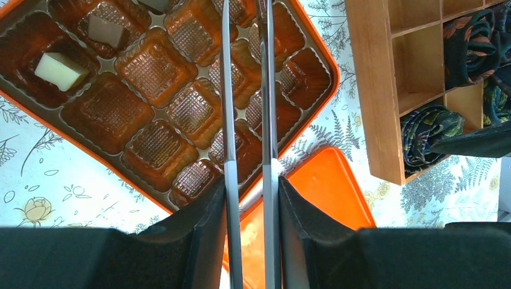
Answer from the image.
On a slide of this picture viewed from its reverse side, which way from the long metal tweezers at (226,77) is the orange lid at (323,176), left or right?

left

Does the orange lid at (323,176) miss out on being the less distant of it and the long metal tweezers at (226,77) from the lens?

yes

Would shifting the gripper to the left, as the camera sees it, shrink its sideways misalignment with the orange lid at (323,176)?

no

If the camera moved only as far as the orange lid at (323,176) is away, would it still fall short of the long metal tweezers at (226,77)?

no

Which way should the orange compartment box at (139,114) slide to get farther from the centre of the photo, right or left?

left

